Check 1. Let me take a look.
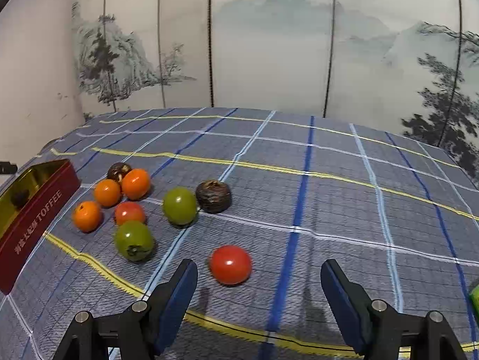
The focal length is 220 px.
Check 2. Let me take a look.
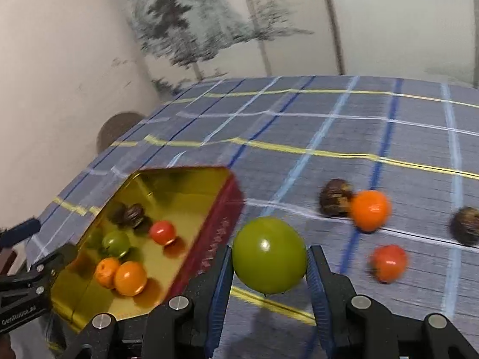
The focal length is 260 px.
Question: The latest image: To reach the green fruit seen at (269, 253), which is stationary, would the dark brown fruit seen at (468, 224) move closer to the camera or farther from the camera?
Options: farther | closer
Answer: closer

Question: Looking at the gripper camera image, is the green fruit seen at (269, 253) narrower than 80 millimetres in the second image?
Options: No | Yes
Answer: Yes

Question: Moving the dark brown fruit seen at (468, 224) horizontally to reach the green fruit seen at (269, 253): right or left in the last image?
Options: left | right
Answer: left

